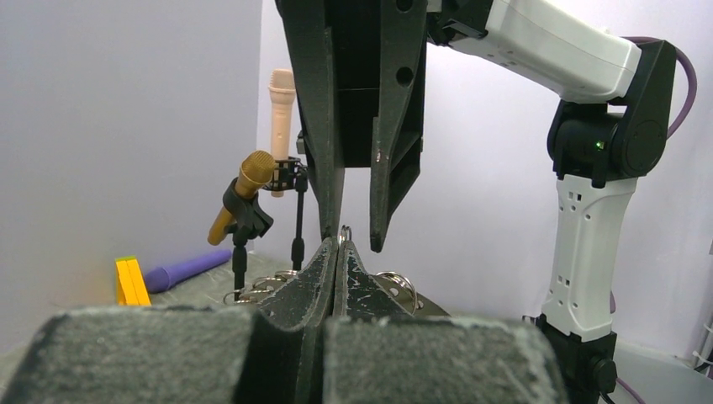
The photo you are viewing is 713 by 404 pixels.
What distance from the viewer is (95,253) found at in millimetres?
628

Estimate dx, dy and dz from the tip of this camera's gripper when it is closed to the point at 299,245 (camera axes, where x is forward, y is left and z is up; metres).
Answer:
(0.530, 0.098, -0.059)

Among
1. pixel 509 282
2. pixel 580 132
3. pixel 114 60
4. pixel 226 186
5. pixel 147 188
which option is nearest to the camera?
pixel 580 132

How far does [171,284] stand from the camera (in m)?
0.74

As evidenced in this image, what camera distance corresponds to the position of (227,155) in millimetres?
880

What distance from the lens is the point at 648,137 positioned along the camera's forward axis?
0.35m

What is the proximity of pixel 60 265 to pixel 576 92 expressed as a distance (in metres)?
0.76

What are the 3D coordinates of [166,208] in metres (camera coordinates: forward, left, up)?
(0.746, 0.390, -0.008)

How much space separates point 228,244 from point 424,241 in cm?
50.3

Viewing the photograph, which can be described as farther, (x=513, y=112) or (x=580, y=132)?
(x=513, y=112)

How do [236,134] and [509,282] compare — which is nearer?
[509,282]

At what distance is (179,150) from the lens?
2.458 ft

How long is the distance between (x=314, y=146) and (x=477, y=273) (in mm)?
706

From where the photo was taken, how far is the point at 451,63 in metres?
0.73

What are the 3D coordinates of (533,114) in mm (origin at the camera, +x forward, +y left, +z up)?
(692, -341, 173)

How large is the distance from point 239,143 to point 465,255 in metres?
0.60

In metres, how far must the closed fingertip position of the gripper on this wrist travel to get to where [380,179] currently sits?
0.04

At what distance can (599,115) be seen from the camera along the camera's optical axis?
0.38 meters

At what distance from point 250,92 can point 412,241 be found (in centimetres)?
54.8

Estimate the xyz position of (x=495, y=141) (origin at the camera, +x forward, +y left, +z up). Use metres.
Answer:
(0.727, -0.281, 0.125)

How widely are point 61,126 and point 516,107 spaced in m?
0.78

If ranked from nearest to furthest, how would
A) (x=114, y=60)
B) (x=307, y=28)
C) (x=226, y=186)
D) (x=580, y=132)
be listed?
(x=307, y=28) → (x=580, y=132) → (x=114, y=60) → (x=226, y=186)

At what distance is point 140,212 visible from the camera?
69.4 cm

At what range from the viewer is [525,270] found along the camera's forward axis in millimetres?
750

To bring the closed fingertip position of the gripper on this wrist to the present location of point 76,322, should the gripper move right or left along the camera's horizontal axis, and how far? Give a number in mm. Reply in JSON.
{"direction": "left", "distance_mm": 20}

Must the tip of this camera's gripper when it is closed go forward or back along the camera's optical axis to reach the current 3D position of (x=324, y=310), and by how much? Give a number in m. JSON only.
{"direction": "back", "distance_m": 0.070}

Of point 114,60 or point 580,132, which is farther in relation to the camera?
point 114,60
